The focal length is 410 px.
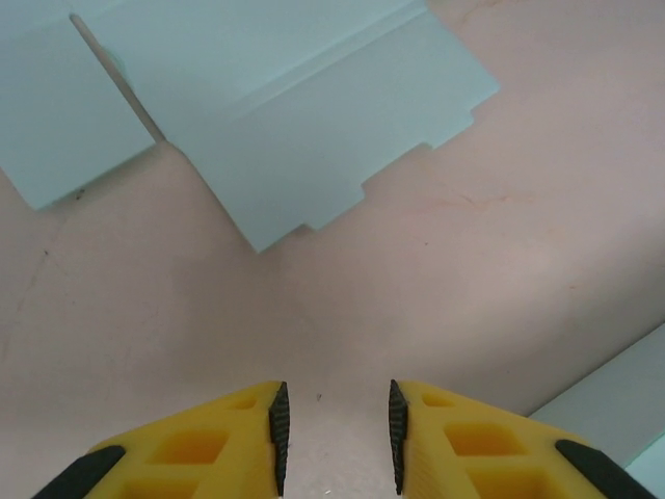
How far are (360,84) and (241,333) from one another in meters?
0.09

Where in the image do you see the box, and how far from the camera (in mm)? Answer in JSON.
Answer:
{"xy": [623, 385], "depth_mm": 145}

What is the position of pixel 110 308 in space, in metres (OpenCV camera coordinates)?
(-0.061, 0.016, 0.111)

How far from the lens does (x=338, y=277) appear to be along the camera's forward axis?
0.13 metres

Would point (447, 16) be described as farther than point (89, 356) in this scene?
Yes

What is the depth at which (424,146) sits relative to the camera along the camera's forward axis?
12.8 cm

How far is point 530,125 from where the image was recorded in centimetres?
14.8

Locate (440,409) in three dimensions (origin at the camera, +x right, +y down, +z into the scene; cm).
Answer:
(2.0, 3.0, 7.5)

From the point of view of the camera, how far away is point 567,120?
6.00 inches

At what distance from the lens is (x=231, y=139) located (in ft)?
0.39

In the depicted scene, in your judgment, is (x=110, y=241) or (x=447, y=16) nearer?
(x=110, y=241)

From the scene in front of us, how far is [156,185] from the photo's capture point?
0.12m

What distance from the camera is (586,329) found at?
0.15 metres

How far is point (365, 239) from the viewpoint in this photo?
130 millimetres

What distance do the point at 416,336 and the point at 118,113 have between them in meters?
0.11

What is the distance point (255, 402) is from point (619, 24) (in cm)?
19.4

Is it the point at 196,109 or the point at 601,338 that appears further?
the point at 601,338
